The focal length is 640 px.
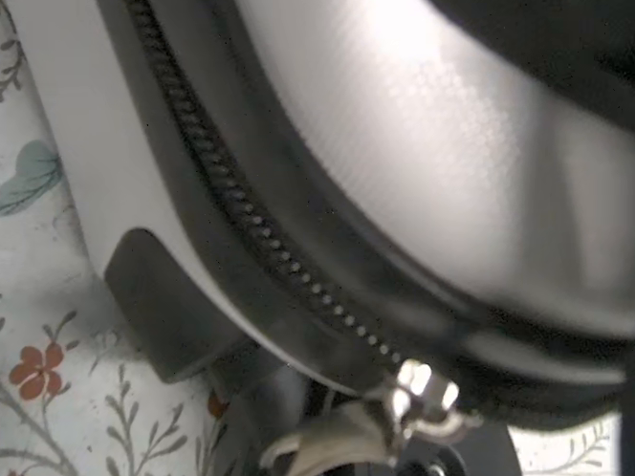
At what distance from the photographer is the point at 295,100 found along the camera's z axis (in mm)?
67

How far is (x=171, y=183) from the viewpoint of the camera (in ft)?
0.312

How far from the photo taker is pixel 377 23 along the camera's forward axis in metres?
0.060

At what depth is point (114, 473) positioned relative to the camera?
6.60 inches

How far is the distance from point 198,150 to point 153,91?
0.044ft

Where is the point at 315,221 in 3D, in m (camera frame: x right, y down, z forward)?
(0.000, -0.002, 0.072)

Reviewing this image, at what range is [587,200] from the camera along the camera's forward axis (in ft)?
0.209

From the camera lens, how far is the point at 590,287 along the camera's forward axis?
6.7 centimetres

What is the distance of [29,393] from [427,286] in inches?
5.03

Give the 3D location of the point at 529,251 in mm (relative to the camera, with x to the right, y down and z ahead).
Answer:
(22, 1, 66)

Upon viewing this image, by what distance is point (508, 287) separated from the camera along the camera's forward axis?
0.067m

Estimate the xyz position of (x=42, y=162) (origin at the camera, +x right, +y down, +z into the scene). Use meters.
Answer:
(-0.077, -0.021, 0.183)

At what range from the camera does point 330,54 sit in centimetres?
6.2

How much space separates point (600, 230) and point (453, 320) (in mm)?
18

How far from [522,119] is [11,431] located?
144mm

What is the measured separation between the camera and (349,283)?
2.94 inches
